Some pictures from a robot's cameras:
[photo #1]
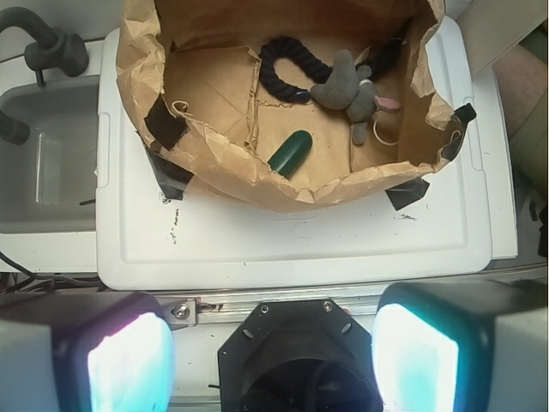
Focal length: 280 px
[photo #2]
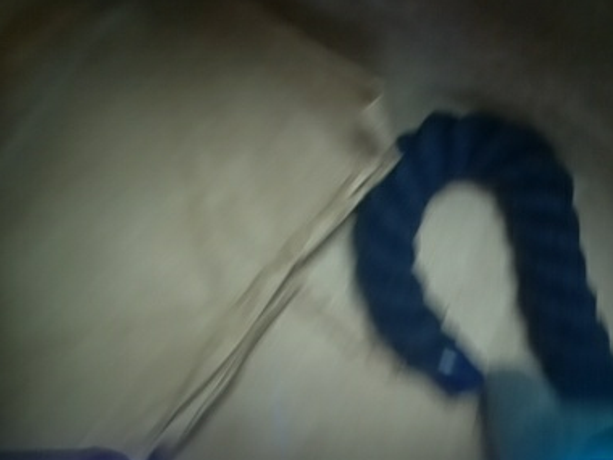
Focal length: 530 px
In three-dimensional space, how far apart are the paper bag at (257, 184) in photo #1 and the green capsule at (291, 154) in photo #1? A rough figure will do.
12 centimetres.

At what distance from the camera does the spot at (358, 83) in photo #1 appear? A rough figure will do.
26 centimetres.

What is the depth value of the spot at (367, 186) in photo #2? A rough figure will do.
14 centimetres.

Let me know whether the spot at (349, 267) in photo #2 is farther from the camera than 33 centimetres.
No.

